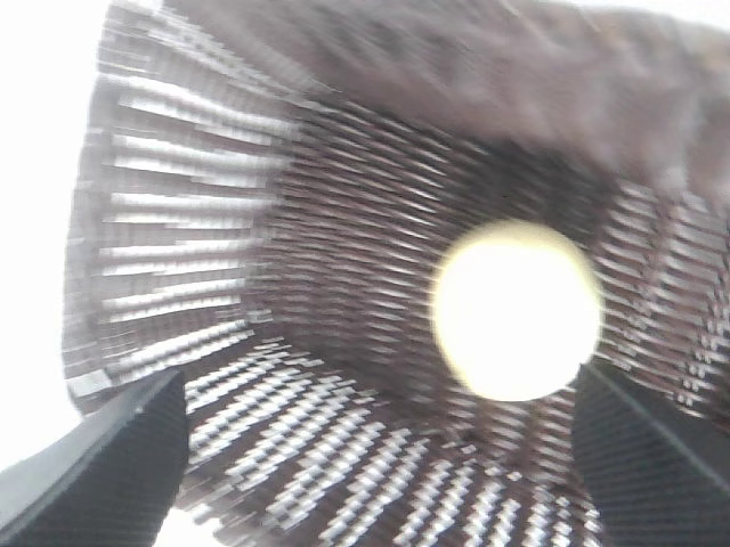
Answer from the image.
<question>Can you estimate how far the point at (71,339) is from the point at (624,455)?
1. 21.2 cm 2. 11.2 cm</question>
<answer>1</answer>
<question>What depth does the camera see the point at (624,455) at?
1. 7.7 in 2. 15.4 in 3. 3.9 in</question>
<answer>3</answer>
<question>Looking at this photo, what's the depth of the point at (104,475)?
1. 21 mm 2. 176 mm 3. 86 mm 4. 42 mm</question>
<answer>3</answer>
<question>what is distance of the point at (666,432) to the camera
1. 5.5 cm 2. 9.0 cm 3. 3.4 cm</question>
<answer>2</answer>
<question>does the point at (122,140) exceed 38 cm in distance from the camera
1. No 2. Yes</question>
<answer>1</answer>
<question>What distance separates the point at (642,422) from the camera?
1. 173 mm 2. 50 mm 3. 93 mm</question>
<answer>3</answer>
